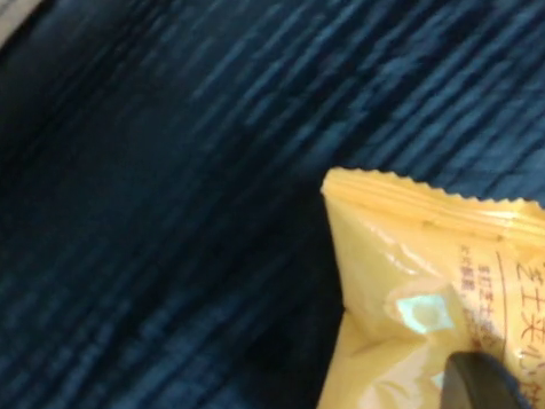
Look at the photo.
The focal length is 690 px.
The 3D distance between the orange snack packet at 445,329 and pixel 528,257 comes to 0.020 m.
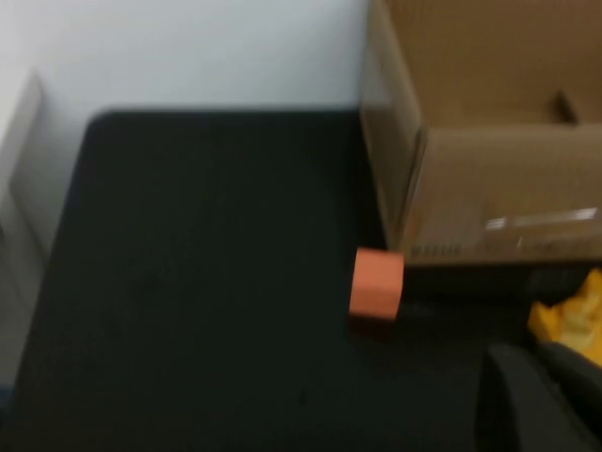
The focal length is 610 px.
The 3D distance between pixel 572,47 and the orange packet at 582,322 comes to 0.302 m.
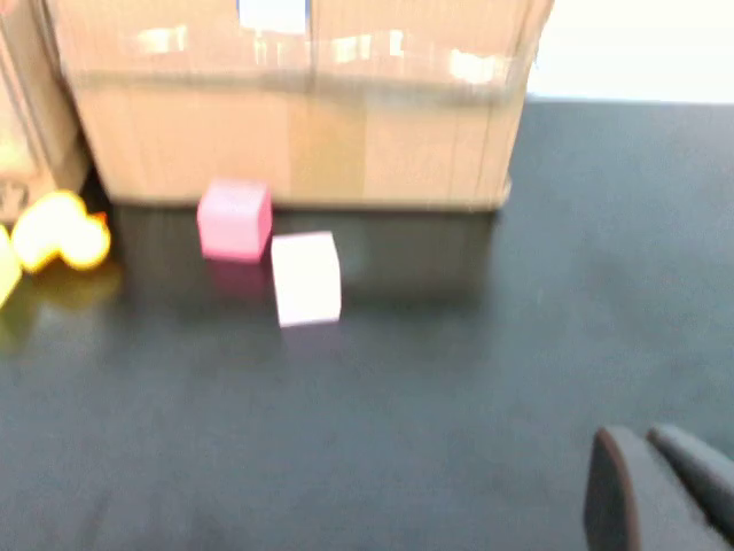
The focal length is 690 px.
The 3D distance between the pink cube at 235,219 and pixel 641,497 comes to 0.387 m.
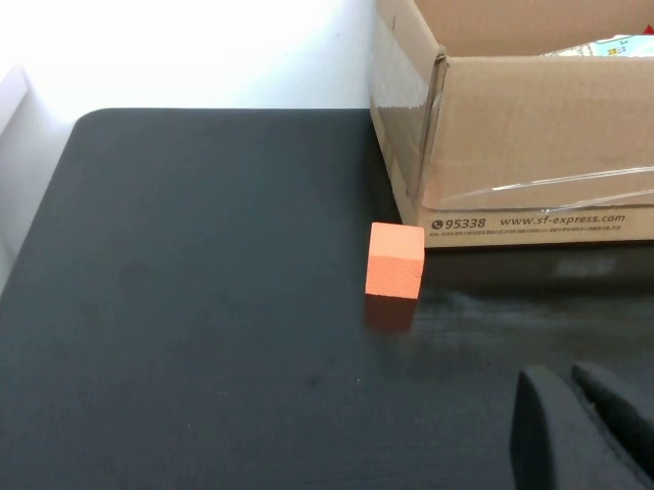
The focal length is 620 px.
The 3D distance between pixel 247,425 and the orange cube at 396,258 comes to 0.144 m.
